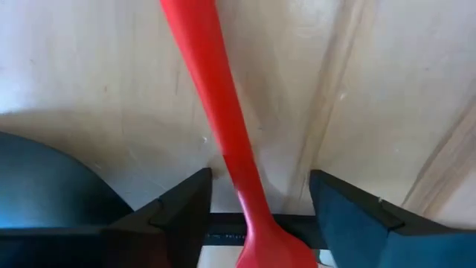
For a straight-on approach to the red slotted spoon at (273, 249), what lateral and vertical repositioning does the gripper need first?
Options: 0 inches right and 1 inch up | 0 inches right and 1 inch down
0 inches right and 1 inch down
